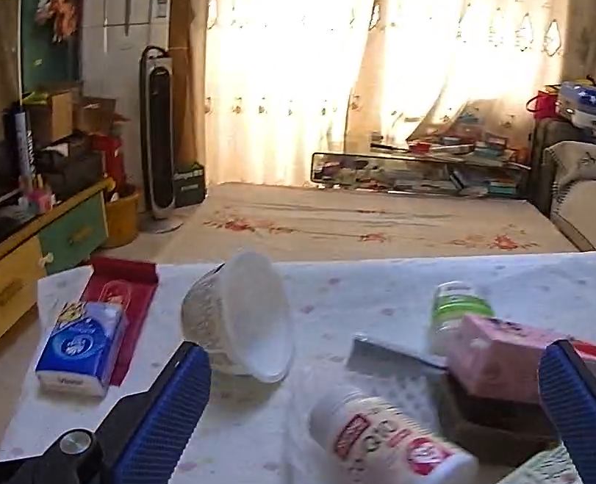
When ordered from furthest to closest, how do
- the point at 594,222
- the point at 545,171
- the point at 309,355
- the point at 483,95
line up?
the point at 483,95 > the point at 545,171 > the point at 594,222 > the point at 309,355

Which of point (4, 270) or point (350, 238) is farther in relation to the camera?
point (350, 238)

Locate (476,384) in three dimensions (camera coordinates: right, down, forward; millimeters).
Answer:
(103, 85, 242)

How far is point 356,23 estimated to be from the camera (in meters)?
2.51

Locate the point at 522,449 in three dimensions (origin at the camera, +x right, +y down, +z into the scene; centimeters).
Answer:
(12.4, 12.2, 21.7)

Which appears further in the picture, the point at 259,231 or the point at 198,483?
the point at 259,231

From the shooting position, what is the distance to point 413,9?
2.43 m

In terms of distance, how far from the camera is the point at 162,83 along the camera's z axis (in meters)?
2.20

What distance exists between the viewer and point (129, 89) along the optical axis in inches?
89.19

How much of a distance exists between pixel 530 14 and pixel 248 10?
5.821 ft

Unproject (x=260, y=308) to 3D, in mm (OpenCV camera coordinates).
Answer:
(-27, 47, 318)

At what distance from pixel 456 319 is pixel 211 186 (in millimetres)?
2533

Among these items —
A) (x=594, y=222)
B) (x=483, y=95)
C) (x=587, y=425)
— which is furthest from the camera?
(x=483, y=95)

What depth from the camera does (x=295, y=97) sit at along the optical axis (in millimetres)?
2721

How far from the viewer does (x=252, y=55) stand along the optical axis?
2.64 meters

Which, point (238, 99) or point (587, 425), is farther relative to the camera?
point (238, 99)

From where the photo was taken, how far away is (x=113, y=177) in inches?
86.47

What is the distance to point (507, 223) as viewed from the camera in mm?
2053

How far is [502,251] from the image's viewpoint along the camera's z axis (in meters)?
1.76

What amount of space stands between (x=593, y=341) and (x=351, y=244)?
150.5 centimetres

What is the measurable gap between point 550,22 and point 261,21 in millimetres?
1835

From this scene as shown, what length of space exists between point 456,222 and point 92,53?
2.11 meters

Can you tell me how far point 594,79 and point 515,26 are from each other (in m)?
0.64
